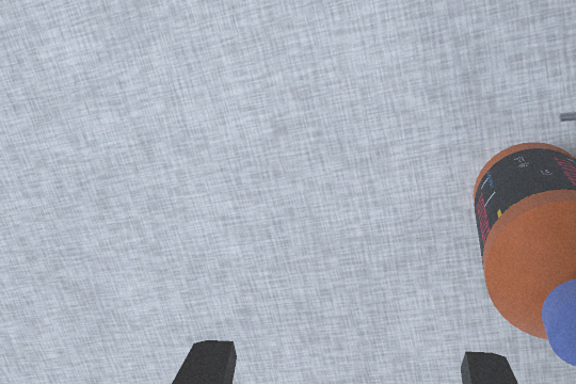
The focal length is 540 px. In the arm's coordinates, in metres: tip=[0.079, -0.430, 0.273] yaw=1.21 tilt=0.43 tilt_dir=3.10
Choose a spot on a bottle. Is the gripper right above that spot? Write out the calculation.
Bottle: at (560, 254)
Where the gripper would land: (410, 128)
Offset right in the picture ~ 0.066 m
Offset up in the picture ~ -0.020 m
Picture right, in the arm's axes = (cos(yaw), sin(yaw)) = (cos(1.21), sin(1.21)) = (0.353, 0.936)
Picture up, in the arm's axes = (-sin(yaw), cos(yaw)) = (-0.936, 0.353)
Move = offset right * picture right + offset up * picture up = 0.066 * (0.353, 0.936) + (-0.020) * (-0.936, 0.353) = (0.042, 0.055) m
Goal = tip + move = (0.079, -0.430) + (0.042, 0.055) = (0.121, -0.375) m
Length of the move = sqrt(0.042**2 + 0.055**2) = 0.069 m
Lined up (within 0.02 m)? 0.069 >= 0.02, so no
